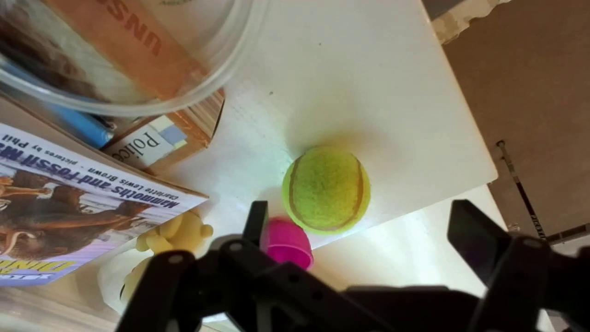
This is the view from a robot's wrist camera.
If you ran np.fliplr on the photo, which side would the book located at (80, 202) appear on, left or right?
right
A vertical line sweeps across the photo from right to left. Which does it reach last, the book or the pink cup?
the book
